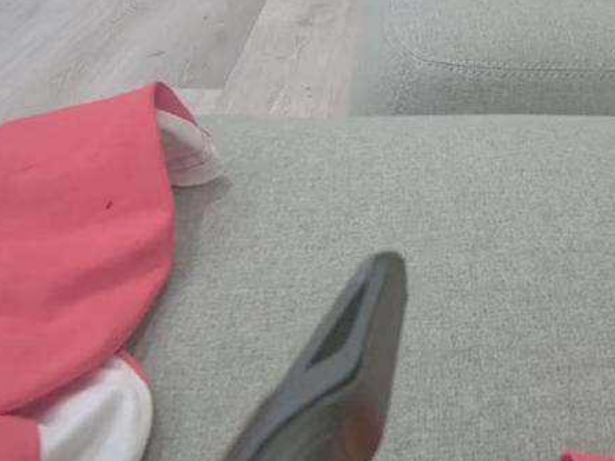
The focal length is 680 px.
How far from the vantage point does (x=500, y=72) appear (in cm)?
53.1

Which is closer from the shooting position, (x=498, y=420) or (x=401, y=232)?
(x=498, y=420)

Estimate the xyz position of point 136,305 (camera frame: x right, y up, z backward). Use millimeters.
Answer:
(-55, -25, -259)

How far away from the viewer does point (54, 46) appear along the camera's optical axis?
1.462 meters

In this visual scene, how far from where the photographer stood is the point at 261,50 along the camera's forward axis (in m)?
1.414

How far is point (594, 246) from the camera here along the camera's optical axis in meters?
0.264

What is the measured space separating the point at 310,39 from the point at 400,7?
0.850 m

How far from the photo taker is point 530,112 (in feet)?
1.732

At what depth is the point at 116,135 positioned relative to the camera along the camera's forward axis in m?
0.302

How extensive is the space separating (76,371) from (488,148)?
0.218m

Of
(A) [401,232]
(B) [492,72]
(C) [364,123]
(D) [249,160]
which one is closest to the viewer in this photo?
(A) [401,232]

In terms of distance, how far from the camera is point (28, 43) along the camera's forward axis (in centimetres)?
147.5

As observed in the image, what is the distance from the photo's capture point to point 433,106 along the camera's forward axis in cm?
54.7

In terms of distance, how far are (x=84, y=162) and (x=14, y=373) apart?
0.099 meters

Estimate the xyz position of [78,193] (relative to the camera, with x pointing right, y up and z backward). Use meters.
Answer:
(-0.083, 0.014, -0.297)

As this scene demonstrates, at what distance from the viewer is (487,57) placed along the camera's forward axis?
537 mm

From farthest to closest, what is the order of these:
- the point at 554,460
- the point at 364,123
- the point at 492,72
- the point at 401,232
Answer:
the point at 492,72 → the point at 364,123 → the point at 401,232 → the point at 554,460

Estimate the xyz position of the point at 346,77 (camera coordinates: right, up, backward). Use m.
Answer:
(0.072, 0.285, -1.298)

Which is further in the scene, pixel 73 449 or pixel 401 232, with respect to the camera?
pixel 401 232

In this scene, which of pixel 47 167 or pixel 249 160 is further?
pixel 249 160

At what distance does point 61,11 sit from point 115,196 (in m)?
1.450

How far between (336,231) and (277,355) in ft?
0.235

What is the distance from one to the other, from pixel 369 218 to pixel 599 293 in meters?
0.107
